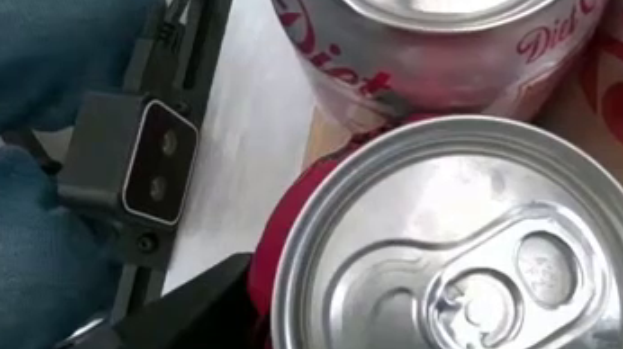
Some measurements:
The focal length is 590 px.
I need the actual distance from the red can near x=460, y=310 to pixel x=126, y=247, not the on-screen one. 20.8 cm.
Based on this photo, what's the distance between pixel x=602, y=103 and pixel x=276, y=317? 9.1 cm.
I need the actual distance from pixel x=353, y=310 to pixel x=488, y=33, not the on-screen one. 4.7 cm.
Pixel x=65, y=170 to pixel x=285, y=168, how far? 8.5 cm.
